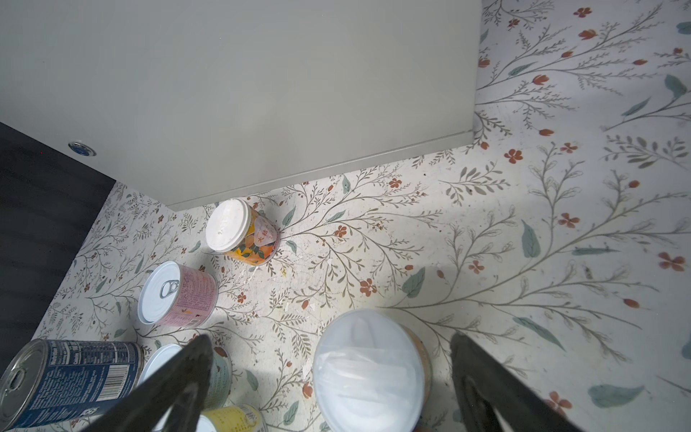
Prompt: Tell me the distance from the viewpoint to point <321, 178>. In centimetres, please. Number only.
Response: 36.4

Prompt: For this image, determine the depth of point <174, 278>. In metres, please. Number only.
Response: 0.317

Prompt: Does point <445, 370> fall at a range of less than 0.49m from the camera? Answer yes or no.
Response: Yes.

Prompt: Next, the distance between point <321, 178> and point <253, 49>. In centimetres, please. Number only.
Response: 18.4

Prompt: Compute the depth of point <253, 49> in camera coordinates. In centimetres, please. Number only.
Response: 20.8

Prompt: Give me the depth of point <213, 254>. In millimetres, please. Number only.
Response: 393

